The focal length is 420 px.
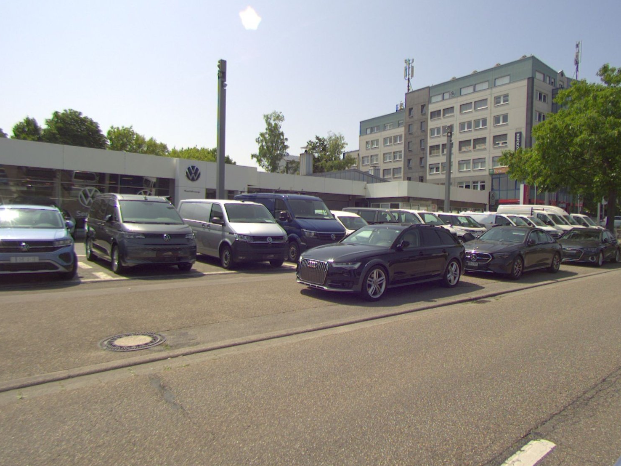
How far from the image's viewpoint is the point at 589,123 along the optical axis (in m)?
18.2

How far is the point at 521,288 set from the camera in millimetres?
10345

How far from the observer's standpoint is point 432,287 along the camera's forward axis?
981 cm

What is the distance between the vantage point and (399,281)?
8824mm

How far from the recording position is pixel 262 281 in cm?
983

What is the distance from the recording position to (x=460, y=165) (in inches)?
2650

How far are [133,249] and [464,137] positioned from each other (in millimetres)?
66568

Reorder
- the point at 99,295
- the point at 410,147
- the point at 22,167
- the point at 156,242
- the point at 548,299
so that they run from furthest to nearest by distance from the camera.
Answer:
the point at 410,147 > the point at 22,167 > the point at 156,242 > the point at 548,299 > the point at 99,295

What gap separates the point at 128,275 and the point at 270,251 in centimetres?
367

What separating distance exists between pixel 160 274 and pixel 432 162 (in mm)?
67159

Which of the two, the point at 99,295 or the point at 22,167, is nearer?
the point at 99,295

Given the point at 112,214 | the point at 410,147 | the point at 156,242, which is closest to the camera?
the point at 156,242

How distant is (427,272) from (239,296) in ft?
13.4

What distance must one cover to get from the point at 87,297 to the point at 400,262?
5.94 meters

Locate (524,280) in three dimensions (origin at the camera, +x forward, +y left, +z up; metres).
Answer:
(11.45, -5.90, -1.26)

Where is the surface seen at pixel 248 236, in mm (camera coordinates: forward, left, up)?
(11653, 1730, -85)

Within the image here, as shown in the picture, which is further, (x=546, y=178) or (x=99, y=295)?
(x=546, y=178)

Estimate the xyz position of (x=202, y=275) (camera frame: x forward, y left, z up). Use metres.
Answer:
(10.49, 2.69, -1.01)

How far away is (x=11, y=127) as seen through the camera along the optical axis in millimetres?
57798

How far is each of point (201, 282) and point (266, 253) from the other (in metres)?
2.48

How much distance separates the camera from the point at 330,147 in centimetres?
7589

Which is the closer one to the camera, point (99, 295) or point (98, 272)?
point (99, 295)

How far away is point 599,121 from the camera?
1819cm
